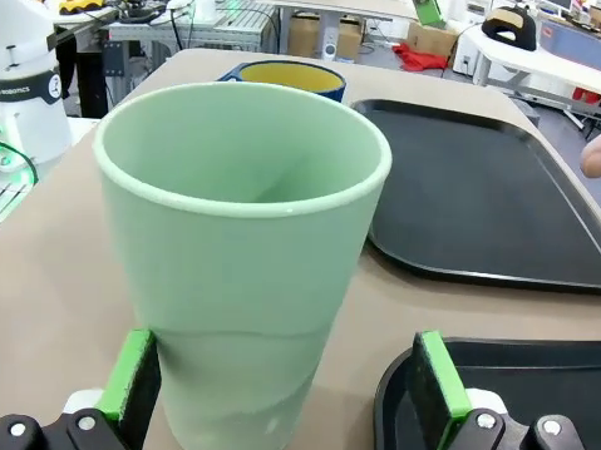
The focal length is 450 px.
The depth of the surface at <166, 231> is one hundred one millimetres.
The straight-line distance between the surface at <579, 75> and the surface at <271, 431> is one thousand three hundred ninety-eight millimetres.
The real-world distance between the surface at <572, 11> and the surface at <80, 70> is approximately three thousand nine hundred twenty-seven millimetres.
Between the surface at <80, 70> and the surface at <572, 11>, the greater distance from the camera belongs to the surface at <572, 11>.
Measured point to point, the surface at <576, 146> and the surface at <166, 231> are three thousand five hundred ninety-nine millimetres apart.
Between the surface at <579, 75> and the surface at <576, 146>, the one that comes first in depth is the surface at <579, 75>.
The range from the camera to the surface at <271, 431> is one hundred seventy-seven millimetres.
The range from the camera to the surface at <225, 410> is one hundred fifty-four millimetres.
